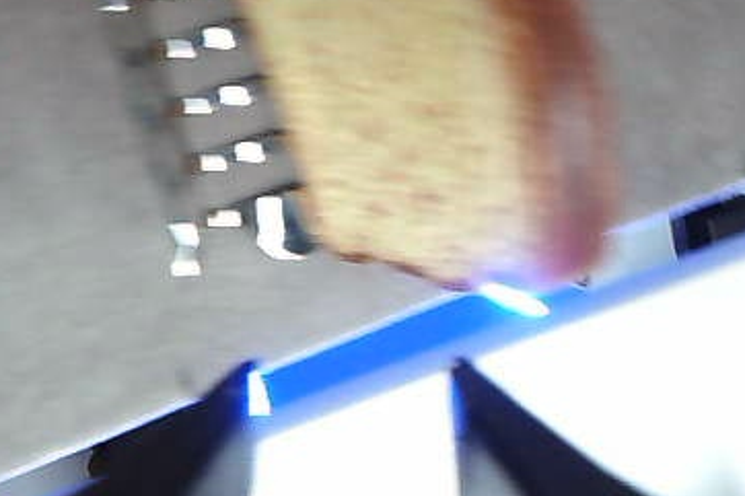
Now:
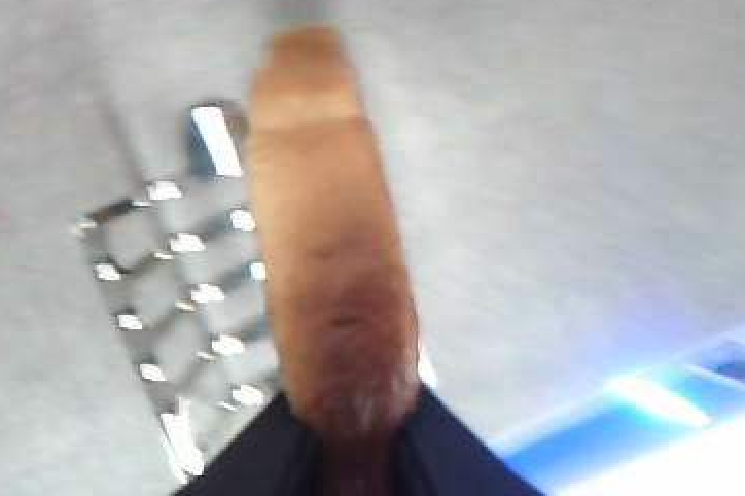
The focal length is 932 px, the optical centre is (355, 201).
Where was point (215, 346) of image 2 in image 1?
[195, 164]
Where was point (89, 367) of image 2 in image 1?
[54, 171]
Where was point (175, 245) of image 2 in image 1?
[167, 50]
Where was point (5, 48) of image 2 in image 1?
out of view
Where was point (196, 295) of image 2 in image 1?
[186, 105]
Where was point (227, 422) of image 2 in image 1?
[197, 245]
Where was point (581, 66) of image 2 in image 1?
out of view
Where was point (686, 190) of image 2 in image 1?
[662, 57]
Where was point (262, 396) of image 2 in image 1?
[237, 220]
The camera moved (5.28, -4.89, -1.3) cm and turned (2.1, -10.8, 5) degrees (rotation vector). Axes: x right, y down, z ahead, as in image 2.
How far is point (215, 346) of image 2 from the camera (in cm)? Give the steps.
Match in image 1: (195, 164)
Lens distortion: small
With the camera's turn undone = (195, 164) rotated by (-2.1, 10.8, -5) degrees = (371, 205)
Disparity in x = 371 - 215 = 156 px
Pixels from centre = 371 - 355 = 16 px
Depth = (focal length · move right - pixels from centre · move ahead) / disparity = (932 · 5.28 - 16 · (-1.3)) / 156 = (4920.96 - (-20.8)) / 156 = 4941.76 / 156 = 31.7 cm
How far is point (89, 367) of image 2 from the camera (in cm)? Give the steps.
Match in image 1: (54, 171)
Lens distortion: small
With the camera's turn undone = (54, 171) rotated by (-2.1, 10.8, -5) degrees = (239, 224)
Disparity in x = 239 - 89 = 150 px
Pixels from centre = 239 - 355 = -116 px
Depth = (focal length · move right - pixels from centre · move ahead) / disparity = (932 · 5.28 - (-116) · (-1.3)) / 150 = (4920.96 - 150.8) / 150 = 4770.16 / 150 = 31.8 cm
